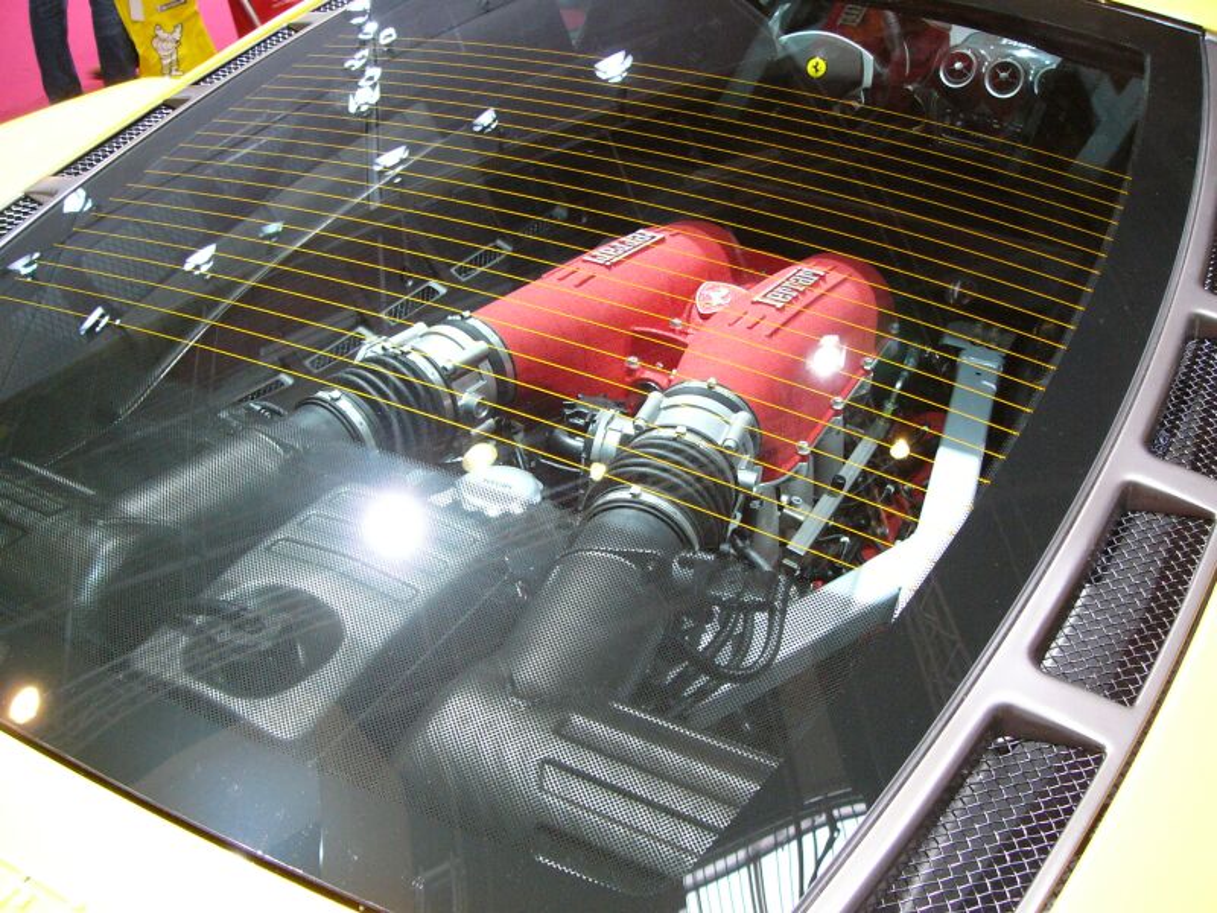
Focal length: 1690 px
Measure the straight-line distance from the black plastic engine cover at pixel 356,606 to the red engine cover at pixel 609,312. 0.48 meters
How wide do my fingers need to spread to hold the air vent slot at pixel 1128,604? 0.08 meters
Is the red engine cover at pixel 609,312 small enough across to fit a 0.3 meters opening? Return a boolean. true
